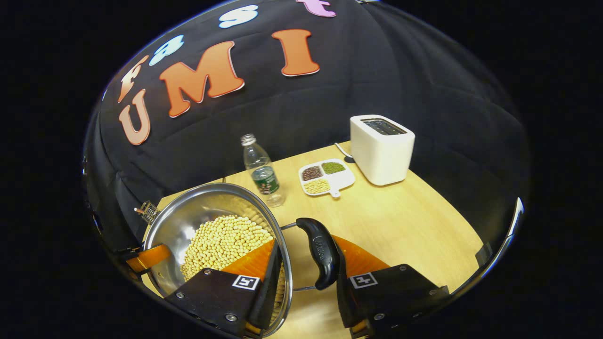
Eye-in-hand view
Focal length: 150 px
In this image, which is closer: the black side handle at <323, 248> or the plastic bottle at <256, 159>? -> The black side handle.
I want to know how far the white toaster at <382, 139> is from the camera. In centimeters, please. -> 28.4 centimeters.
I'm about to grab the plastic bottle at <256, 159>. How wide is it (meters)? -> 0.053 meters.
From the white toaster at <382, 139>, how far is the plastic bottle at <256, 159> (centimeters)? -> 27.3 centimeters.
